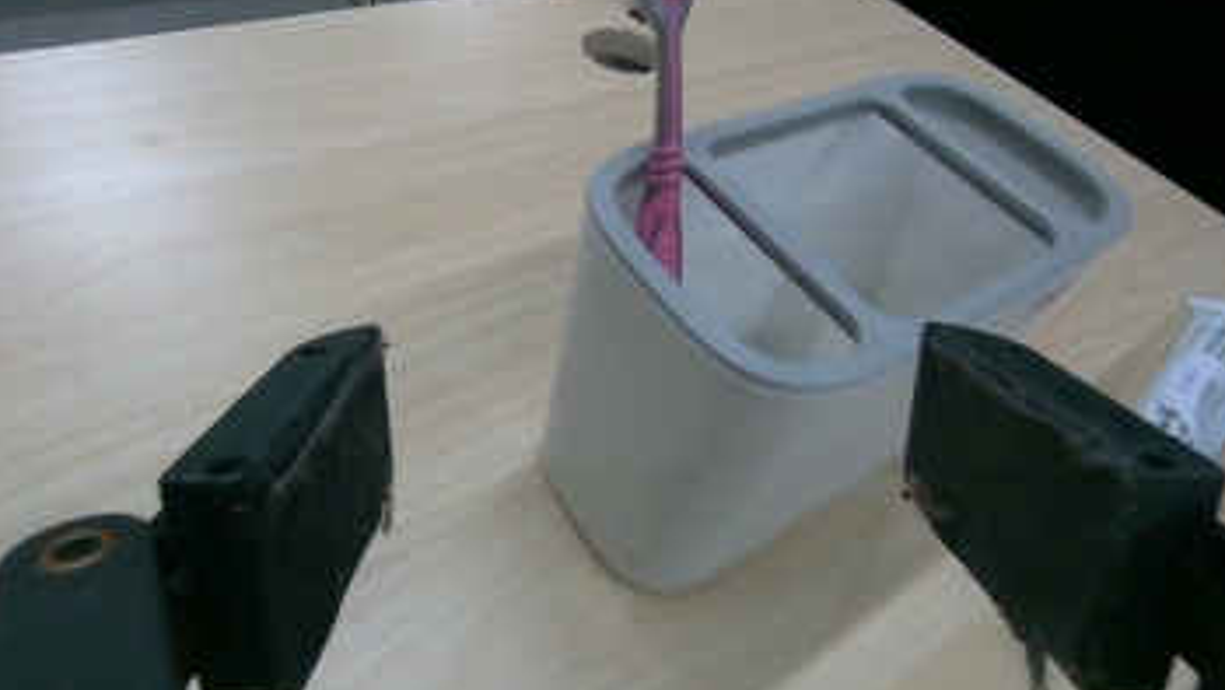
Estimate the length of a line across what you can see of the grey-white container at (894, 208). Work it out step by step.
True size ≈ 17.9 cm
Opposite edges: (561, 496), (975, 88)
Apparent size = √((975 - 561)² + (496 - 88)²) = 581 px
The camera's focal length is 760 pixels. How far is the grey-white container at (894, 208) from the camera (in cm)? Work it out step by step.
Depth = focal length · true size / apparent size = 760 · 17.9 / 581 = 23.4 cm
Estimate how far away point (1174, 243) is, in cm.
40.7
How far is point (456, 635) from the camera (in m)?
0.210
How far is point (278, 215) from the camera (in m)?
0.304
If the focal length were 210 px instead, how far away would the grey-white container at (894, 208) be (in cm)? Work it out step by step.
Depth = focal length · true size / apparent size = 210 · 17.9 / 581 = 6.5 cm
